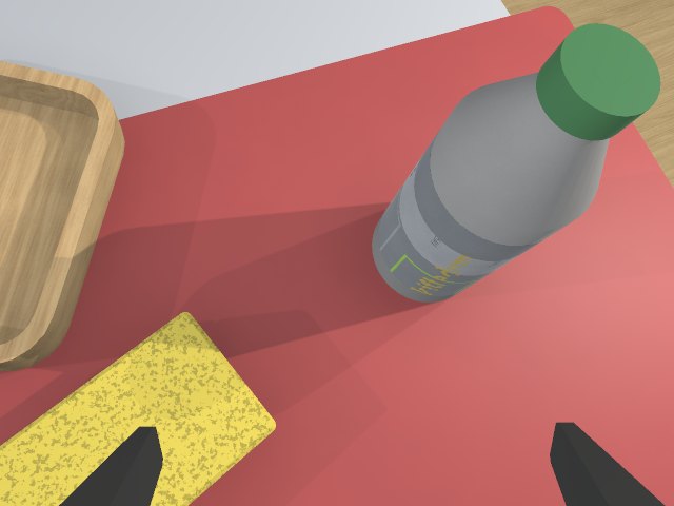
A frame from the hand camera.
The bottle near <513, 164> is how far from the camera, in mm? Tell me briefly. Estimated at 172 millimeters.
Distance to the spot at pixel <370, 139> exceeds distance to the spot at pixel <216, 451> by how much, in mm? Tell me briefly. 91 millimeters behind.
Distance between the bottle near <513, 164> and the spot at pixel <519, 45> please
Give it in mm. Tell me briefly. Straight line: 222 millimeters.
